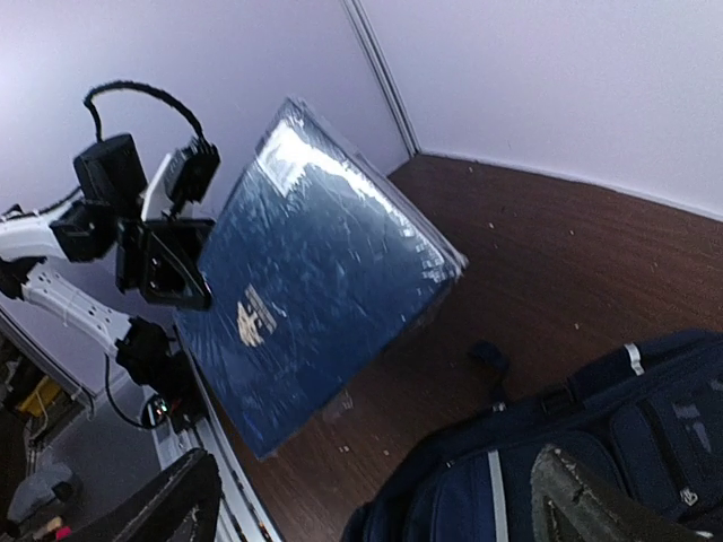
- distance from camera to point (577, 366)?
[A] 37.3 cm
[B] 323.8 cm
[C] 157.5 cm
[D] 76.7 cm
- A
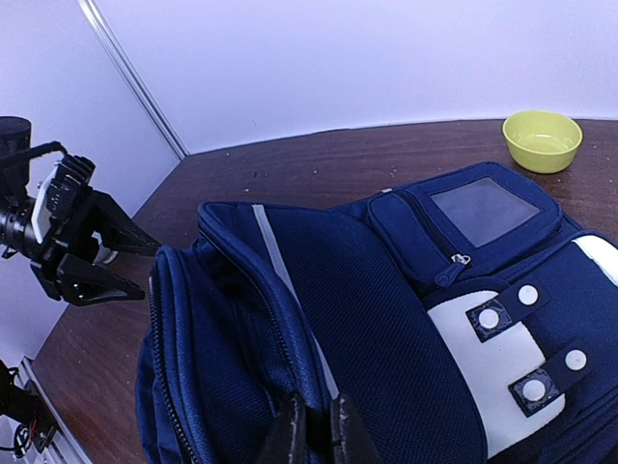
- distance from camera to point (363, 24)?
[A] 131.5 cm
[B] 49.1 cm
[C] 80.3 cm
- B
